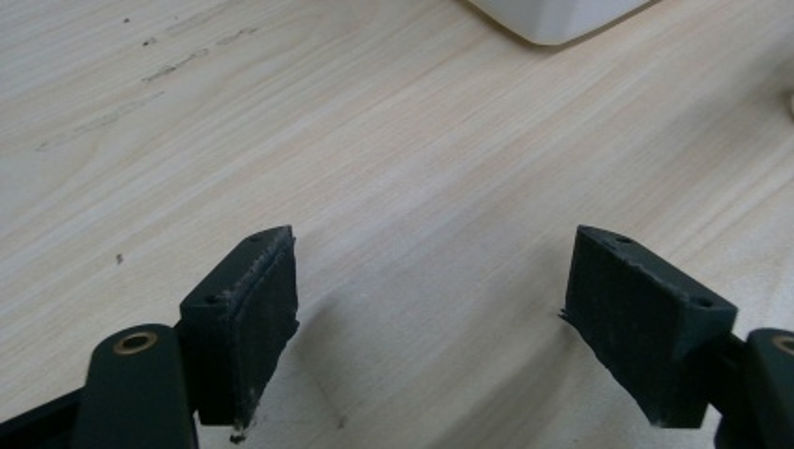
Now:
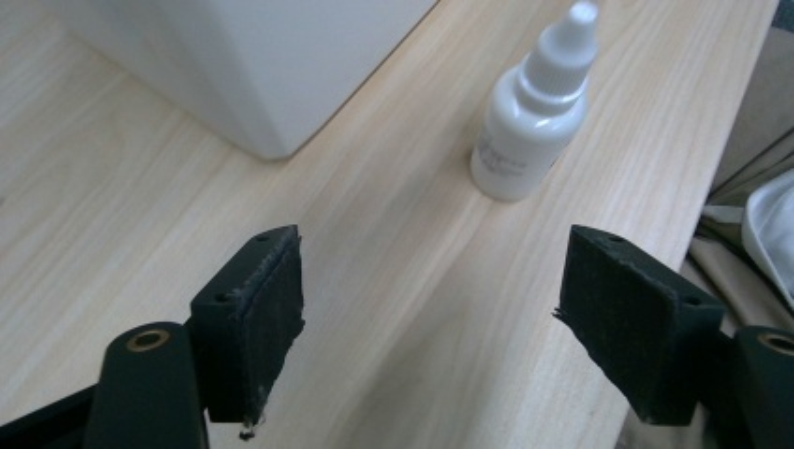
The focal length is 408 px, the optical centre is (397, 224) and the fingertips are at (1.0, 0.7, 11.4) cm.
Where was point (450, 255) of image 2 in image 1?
[757, 191]
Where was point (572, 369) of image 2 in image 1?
out of view
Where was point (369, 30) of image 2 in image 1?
out of view
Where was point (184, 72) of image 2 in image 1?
out of view
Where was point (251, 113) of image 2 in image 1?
out of view
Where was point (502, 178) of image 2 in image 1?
out of view
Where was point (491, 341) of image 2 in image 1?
out of view
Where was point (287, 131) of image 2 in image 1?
[581, 13]
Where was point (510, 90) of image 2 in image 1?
out of view
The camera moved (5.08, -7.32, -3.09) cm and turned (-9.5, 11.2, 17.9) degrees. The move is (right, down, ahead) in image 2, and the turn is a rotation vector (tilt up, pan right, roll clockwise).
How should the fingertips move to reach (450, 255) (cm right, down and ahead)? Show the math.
Same point in image 1: (757, 191)
Lens distortion: small
Corrected for the turn = (757, 191) rotated by (9.5, -11.2, -17.9) degrees = (614, 42)
Shift in y = 42 - 255 = -213 px
Pixels from centre = 42 - 224 = -182 px
Depth = (focal length × move down - pixels from centre × move ahead) / shift = (408 × (-7.32) - (-182) × (-3.09)) / (-213) = (-2986.56 - 562.38) / (-213) = -3548.94 / (-213) = 16.7 cm
Right of the camera = (x - centre x) × depth / focal length = (450 - 397) × 16.7 / 408 = 2.2 cm
Down from the camera = (y - centre y) × depth / focal length = (255 - 224) × 16.7 / 408 = 1.3 cm
From the fingertips = (right, down, depth) - fingertips = (2.2, 1.3, 16.7) - (1.0, 0.7, 11.4) = (1.2, 0.6, 5.3) cm
Would closing now pinch that exact spot? no
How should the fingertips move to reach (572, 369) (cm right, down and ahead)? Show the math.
Same point in image 1: out of view, so can't triangulate
Depth ≈ 15.0 cm
Right of the camera = (x - centre x) × depth / focal length = (572 - 397) × 15.0 / 408 = 6.4 cm
Down from the camera = (y - centre y) × depth / focal length = (369 - 224) × 15.0 / 408 = 5.3 cm
From the fingertips = (right, down, depth) - fingertips = (6.4, 5.3, 15.0) - (1.0, 0.7, 11.4) = (5.4, 4.6, 3.6) cm
Would closing now pinch that exact spot? no
